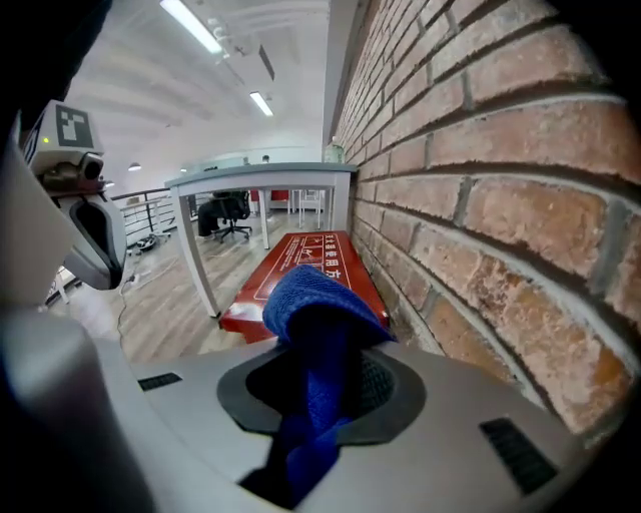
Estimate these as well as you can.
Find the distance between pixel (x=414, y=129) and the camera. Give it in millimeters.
It's 162 mm away.
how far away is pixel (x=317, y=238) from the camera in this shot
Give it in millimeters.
About 395 mm from the camera.
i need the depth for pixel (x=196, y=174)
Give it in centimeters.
42.9 cm, roughly.
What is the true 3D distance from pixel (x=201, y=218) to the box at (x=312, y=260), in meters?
It comes to 2.329 m.
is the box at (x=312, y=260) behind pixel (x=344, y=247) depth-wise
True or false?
False
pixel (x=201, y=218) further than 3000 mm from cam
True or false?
False
